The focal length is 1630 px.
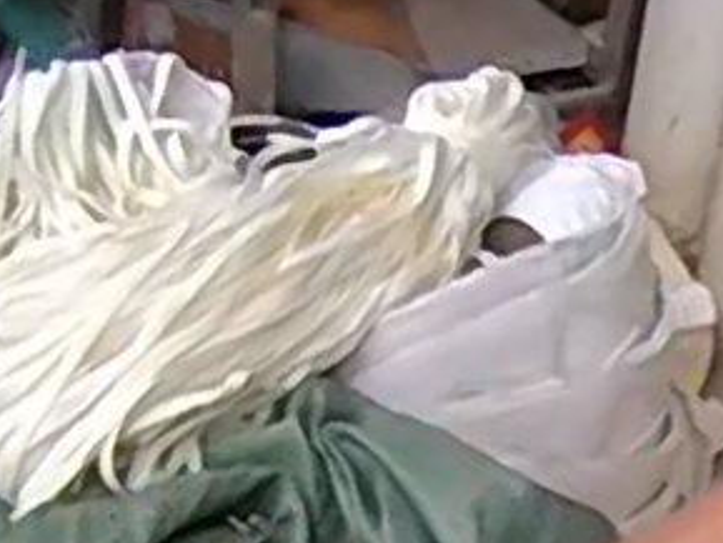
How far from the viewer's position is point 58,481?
73.3cm

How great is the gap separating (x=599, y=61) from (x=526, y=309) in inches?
23.51

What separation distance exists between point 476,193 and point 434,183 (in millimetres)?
27

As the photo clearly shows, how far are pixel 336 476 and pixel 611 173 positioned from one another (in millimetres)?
262

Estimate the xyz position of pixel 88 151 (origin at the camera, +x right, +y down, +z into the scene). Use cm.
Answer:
(-14.1, -6.2, 83.5)

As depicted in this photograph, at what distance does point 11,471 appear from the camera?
0.748 metres

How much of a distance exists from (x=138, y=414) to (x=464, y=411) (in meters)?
0.156

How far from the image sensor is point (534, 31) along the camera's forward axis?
1388 mm

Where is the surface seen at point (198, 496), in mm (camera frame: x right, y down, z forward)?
(-70, 97, 696)

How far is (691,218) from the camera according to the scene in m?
1.220

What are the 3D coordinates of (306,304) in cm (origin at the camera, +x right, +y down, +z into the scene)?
(-2.7, 1.6, 79.1)

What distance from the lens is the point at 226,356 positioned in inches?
30.14

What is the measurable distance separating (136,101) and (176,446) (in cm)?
19.7

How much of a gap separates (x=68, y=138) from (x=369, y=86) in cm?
42.8

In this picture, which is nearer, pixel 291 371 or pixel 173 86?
pixel 291 371

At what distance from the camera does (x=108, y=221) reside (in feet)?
2.662

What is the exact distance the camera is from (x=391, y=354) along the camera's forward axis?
2.604 ft

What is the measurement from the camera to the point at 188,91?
879 millimetres

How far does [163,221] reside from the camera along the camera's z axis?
2.623 ft
